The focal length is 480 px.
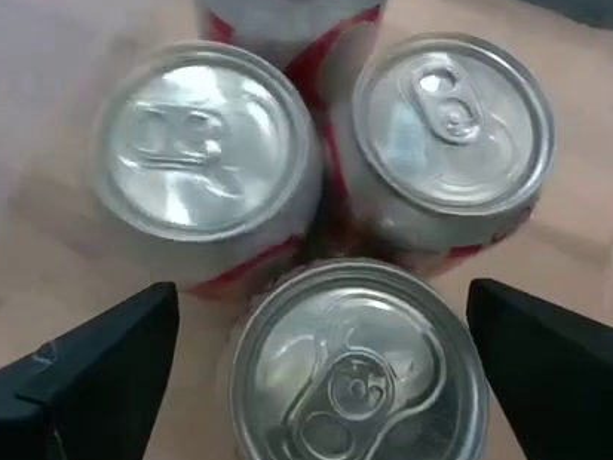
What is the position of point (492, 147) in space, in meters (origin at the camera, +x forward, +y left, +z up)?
(0.124, -0.047, 0.021)

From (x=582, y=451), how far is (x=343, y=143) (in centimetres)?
8.2

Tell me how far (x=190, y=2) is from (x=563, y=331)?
0.874 ft

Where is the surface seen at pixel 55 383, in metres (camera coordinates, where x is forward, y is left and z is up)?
(0.062, 0.033, -0.020)

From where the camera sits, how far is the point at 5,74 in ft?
0.81

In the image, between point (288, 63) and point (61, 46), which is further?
point (61, 46)

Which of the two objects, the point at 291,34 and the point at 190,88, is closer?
the point at 190,88

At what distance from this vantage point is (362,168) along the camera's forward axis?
0.401 ft

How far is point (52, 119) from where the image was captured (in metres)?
0.24

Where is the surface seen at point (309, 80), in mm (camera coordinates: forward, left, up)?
(151, -1, 47)

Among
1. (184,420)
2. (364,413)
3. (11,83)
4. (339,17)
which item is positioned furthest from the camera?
(11,83)

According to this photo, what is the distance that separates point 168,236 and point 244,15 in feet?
0.23

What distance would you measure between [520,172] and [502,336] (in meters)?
0.05

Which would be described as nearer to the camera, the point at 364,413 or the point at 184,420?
the point at 364,413

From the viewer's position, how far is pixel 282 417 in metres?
0.11

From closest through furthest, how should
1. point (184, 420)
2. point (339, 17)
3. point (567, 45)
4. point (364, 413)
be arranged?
point (364, 413) < point (339, 17) < point (184, 420) < point (567, 45)

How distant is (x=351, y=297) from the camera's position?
115mm

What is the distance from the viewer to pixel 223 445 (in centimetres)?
20.9

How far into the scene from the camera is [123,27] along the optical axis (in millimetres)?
264

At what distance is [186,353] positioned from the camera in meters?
0.22

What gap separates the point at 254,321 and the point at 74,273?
0.482 feet

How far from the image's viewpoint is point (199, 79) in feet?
0.39

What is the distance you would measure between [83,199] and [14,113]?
62mm
